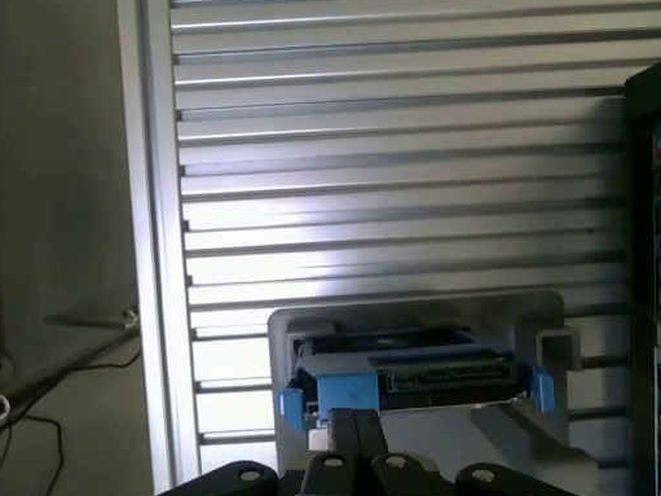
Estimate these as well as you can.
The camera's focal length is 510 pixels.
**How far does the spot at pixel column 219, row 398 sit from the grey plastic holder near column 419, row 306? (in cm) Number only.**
16.2

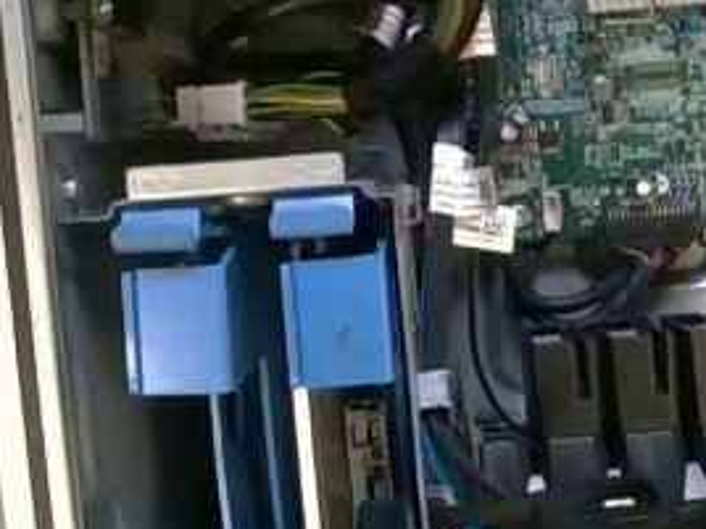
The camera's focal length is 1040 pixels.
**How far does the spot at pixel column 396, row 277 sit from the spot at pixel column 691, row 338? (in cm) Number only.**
10.1

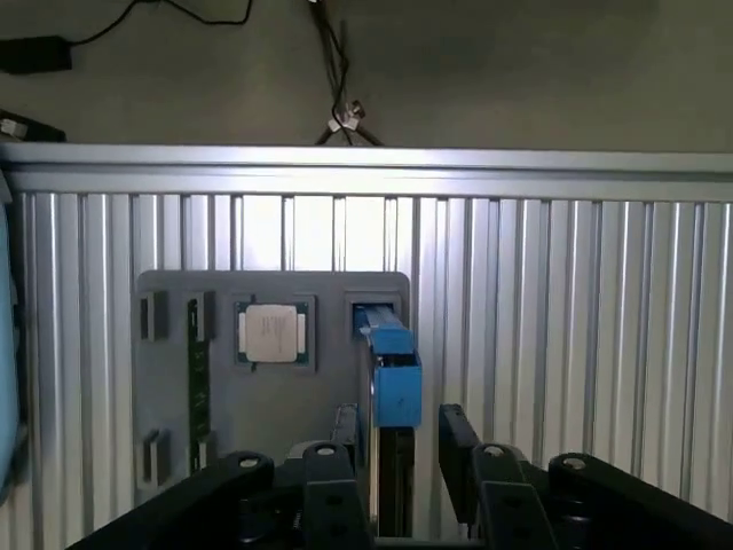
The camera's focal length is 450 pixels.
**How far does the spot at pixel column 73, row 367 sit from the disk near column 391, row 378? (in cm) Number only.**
28.8

